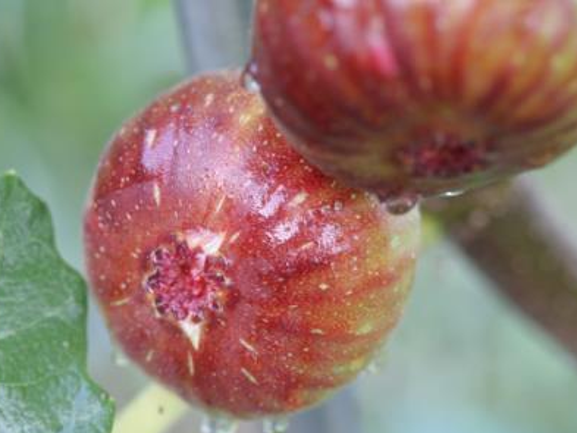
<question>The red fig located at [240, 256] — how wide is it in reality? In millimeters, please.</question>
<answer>47</answer>
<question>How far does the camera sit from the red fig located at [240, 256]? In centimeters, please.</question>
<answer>25.0</answer>
